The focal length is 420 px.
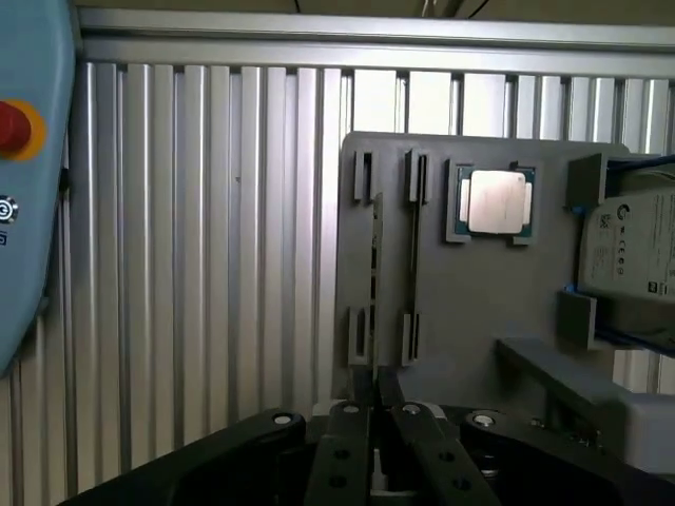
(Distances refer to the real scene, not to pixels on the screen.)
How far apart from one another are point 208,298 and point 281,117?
0.463 feet

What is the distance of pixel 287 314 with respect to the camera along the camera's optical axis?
0.995 ft

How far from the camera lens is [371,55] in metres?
0.29

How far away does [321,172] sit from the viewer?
0.979 ft

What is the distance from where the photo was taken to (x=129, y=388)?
30.5 cm

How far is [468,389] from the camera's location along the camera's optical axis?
0.988 feet

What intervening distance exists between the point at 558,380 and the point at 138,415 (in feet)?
0.93

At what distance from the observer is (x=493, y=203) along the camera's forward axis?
28.1 cm

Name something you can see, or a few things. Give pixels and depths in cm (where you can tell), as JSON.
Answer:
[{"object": "processor chip", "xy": [496, 201], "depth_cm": 28.1}, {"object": "ram", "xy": [374, 265]}, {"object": "grey holder plate", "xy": [464, 306], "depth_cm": 29.8}, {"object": "hard drive", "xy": [638, 254], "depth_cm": 23.7}]

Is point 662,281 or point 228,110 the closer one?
point 662,281

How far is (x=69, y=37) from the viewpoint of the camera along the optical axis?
0.25 metres

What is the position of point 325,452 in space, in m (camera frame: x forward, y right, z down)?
(0.085, -0.002, 0.040)

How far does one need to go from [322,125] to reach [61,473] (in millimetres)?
321

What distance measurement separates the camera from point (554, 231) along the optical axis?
11.66 inches

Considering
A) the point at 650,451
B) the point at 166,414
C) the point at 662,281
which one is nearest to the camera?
the point at 650,451

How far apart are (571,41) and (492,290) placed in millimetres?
188

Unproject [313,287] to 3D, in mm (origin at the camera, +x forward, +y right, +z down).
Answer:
(303, -17, 21)

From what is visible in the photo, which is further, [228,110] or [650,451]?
[228,110]
